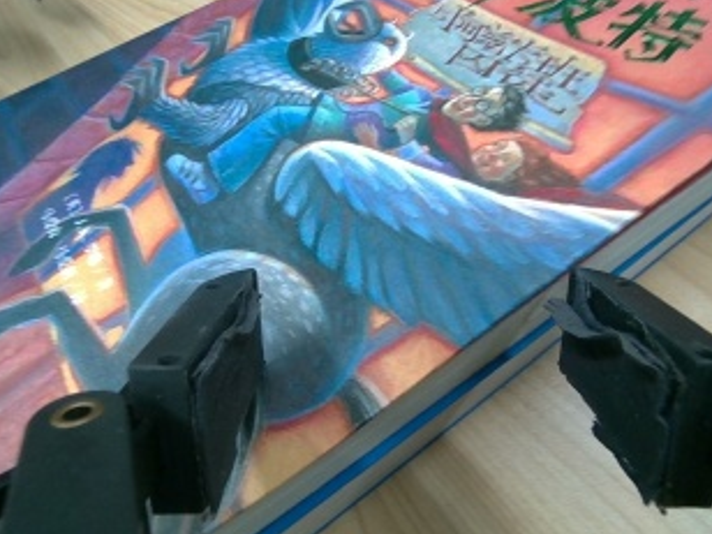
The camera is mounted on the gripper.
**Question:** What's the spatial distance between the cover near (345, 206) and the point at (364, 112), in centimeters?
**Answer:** 3.5 centimetres

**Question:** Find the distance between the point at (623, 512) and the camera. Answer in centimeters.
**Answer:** 12.6 centimetres

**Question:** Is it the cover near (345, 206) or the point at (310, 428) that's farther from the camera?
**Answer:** The cover near (345, 206)

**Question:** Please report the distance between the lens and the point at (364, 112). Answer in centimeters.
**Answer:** 14.5 centimetres

